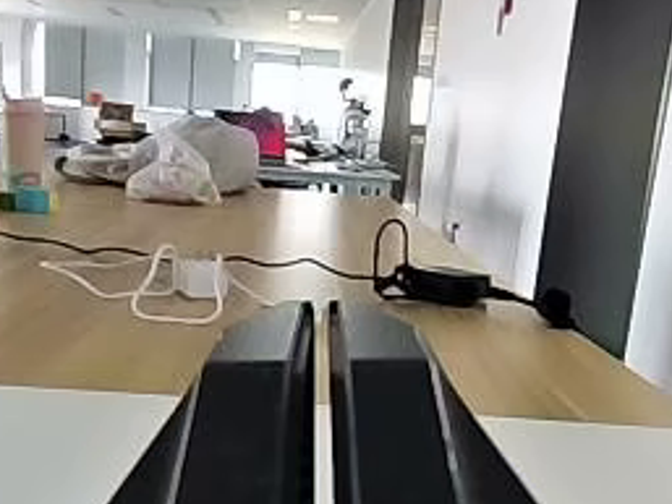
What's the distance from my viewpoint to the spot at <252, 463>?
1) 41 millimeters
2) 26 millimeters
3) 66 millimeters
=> 3
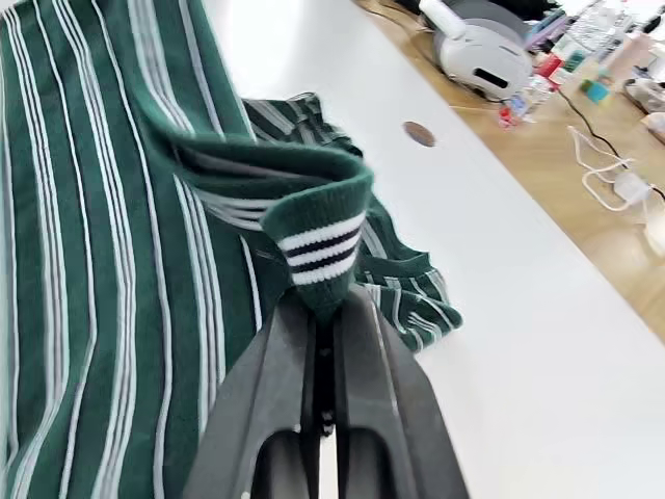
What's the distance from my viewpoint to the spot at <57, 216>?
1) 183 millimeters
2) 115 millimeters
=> 1
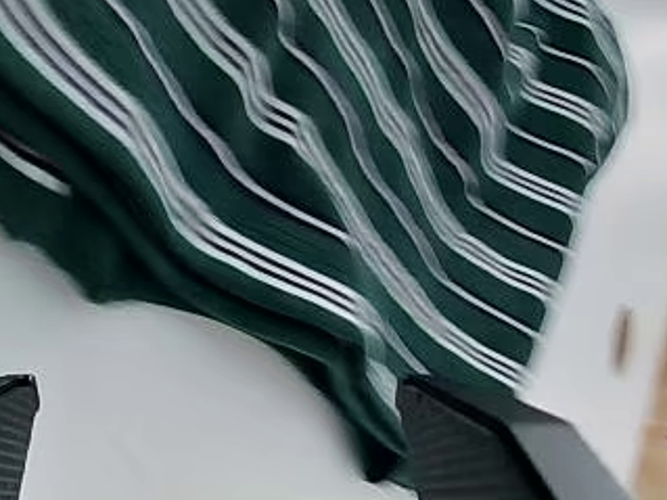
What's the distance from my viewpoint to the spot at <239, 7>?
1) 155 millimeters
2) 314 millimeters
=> 1
